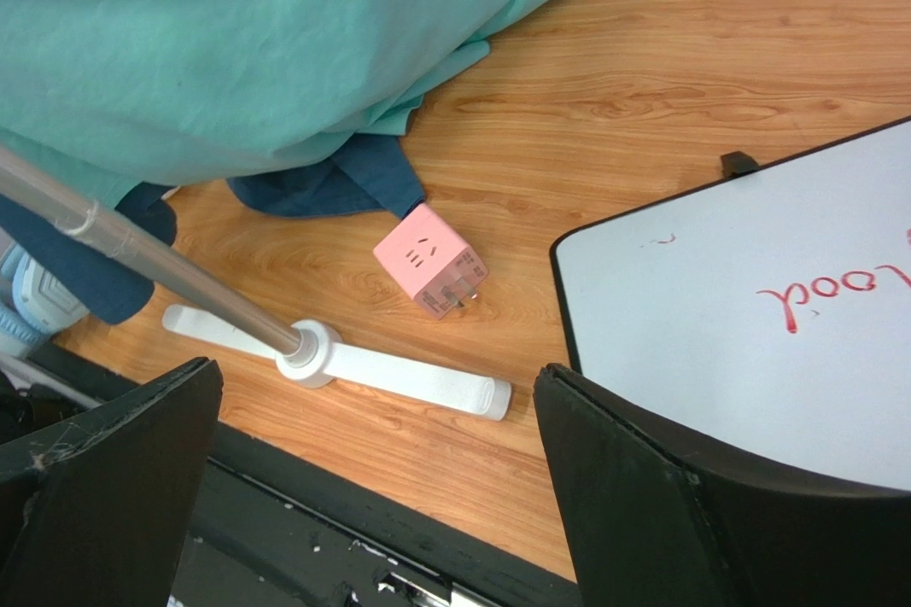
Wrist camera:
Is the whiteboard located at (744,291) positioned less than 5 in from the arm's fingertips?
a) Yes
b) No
b) No
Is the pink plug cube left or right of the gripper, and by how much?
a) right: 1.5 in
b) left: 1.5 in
a) right: 1.5 in
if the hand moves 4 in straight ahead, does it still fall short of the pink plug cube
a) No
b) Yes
b) Yes
